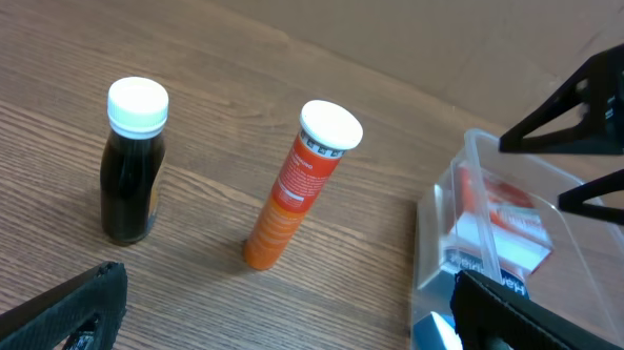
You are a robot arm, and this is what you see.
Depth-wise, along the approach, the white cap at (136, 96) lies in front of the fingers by 0.100 m.
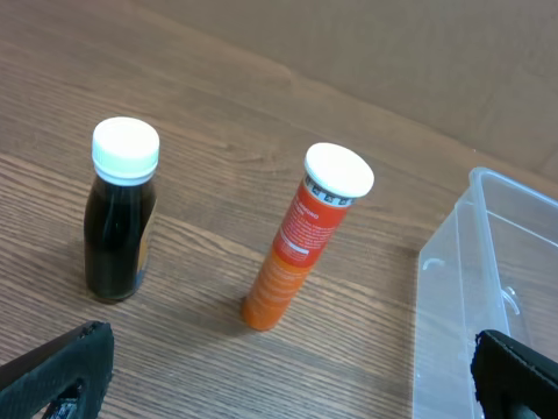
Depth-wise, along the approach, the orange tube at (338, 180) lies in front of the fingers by 0.082 m.
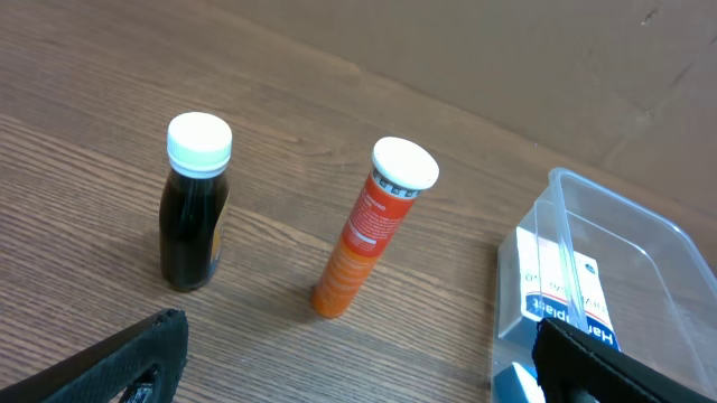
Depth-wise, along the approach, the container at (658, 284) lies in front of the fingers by 0.183 m.
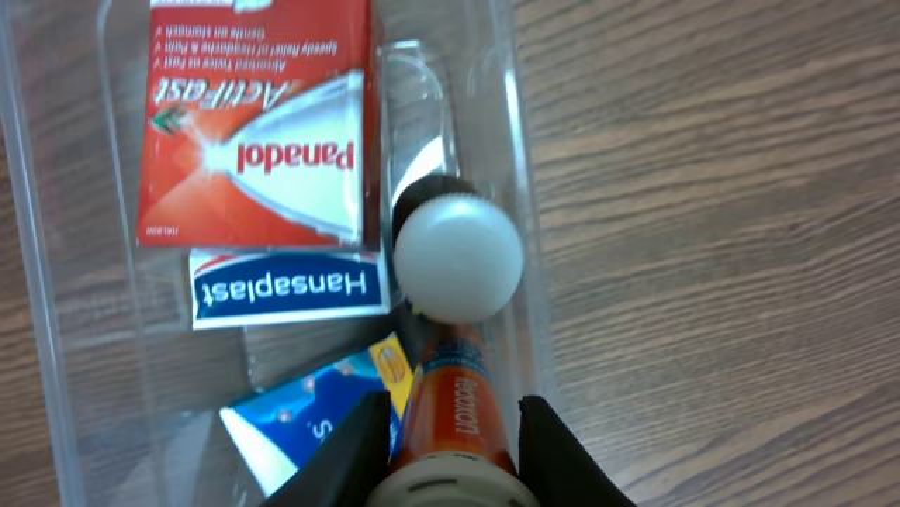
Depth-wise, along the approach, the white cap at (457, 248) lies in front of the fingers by 0.022 m.
